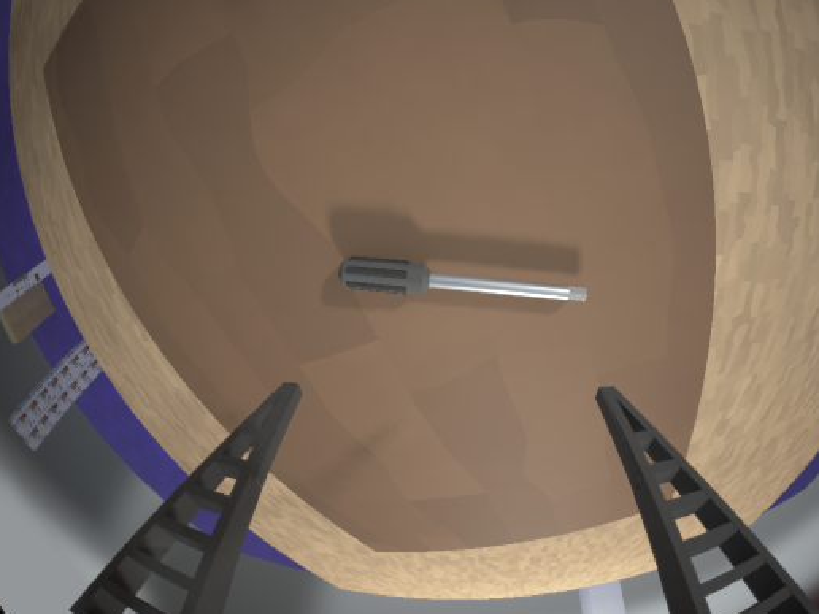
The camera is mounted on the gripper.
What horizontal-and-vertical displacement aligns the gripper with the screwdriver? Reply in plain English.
1.3 cm left and 1.2 cm up, then it's aligned.
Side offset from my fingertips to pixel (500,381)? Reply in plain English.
It's 3.0 cm right.
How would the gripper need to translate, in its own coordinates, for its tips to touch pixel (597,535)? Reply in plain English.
Approximately 19.2 cm right, 36.5 cm down and 7.8 cm forward.
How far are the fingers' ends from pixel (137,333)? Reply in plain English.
roughly 29.1 cm
